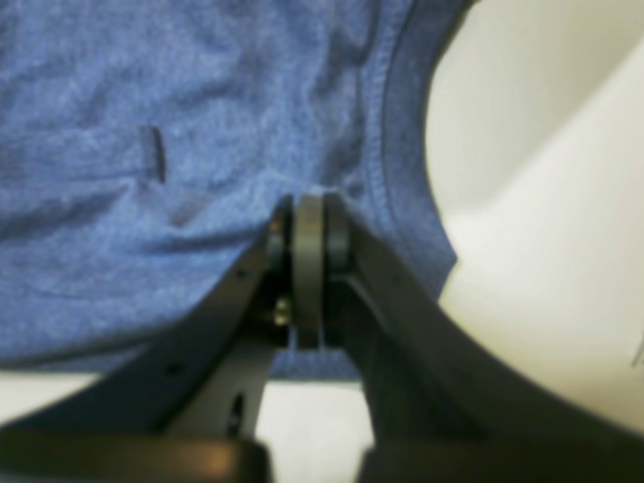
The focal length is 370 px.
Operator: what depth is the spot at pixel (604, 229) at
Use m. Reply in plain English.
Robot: The depth is 0.198 metres.
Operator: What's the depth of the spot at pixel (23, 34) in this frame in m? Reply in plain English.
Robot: The depth is 0.169 metres.
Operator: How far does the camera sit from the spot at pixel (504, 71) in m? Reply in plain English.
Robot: Close to 0.193 metres.
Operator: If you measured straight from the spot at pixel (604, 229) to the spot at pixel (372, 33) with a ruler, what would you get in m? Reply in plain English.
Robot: About 0.160 metres, straight-line.
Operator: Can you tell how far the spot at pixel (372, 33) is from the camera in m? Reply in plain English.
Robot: 0.183 metres, roughly.
